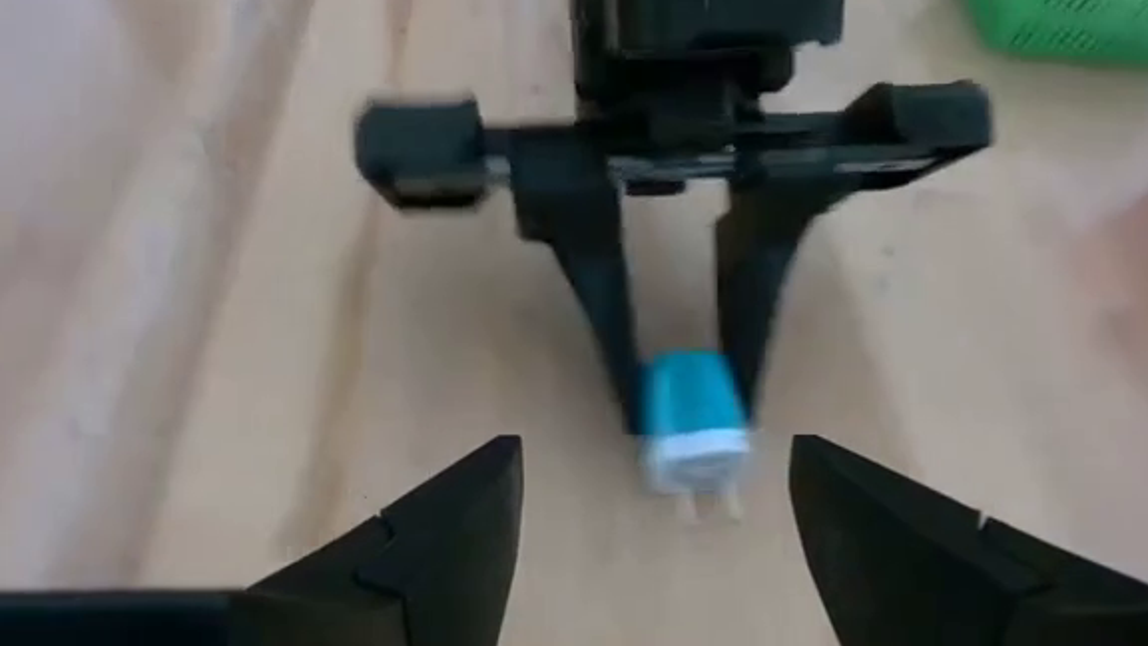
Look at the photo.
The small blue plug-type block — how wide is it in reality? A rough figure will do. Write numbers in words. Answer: One inch.
